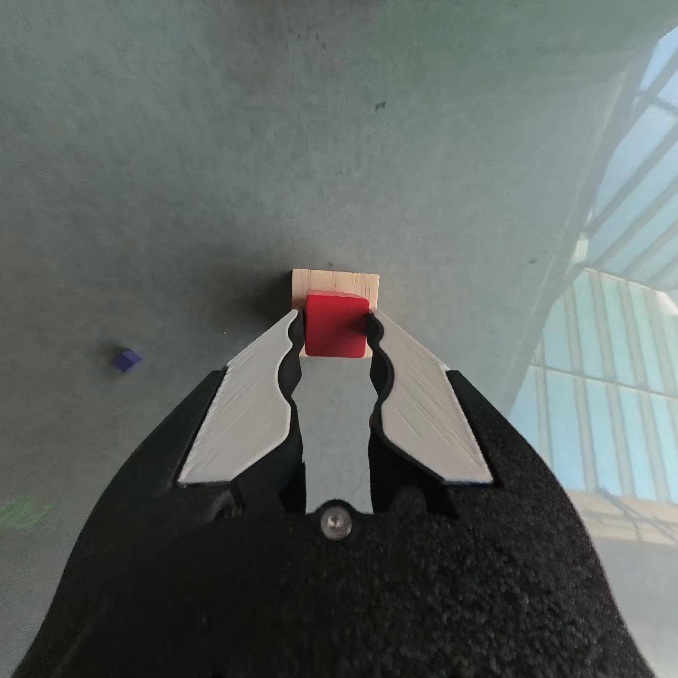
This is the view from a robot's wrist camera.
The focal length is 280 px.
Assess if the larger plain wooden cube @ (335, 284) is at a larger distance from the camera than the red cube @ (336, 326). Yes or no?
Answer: Yes.
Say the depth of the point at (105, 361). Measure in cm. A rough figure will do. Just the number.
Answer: 20
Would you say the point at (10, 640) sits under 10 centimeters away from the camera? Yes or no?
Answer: No.
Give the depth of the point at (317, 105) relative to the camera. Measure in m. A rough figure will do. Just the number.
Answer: 0.19
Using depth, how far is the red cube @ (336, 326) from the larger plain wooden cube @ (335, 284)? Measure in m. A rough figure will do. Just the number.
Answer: 0.04
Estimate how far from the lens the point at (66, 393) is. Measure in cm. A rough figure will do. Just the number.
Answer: 20
